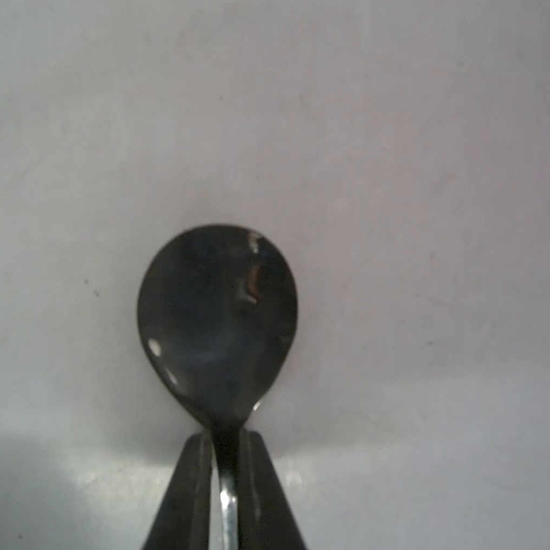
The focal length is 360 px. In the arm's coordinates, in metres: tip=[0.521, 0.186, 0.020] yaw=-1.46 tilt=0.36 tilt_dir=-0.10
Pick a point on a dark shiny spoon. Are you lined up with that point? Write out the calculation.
Dark shiny spoon: pixel (218, 313)
Spot straight below the gripper: (225, 453)
Gap right in the picture ≈ -0.003 m
Gap up in the picture ≈ 0.038 m
Picture right, in the arm's axes = (cos(yaw), sin(yaw)) = (cos(-1.46), sin(-1.46)) = (0.111, -0.994)
Picture up, in the arm's axes = (-sin(yaw), cos(yaw)) = (0.994, 0.111)
Move = gap right × picture right + gap up × picture up = -0.003 × (0.111, -0.994) + 0.038 × (0.994, 0.111) = (0.037, 0.007) m
New position = tip + move = (0.521, 0.186) + (0.037, 0.007) = (0.558, 0.193) m
Distance to move = √(0.037² + 0.007²) = 0.038 m
Lined up (within 0.02 m)? 0.038 ≥ 0.02, so no
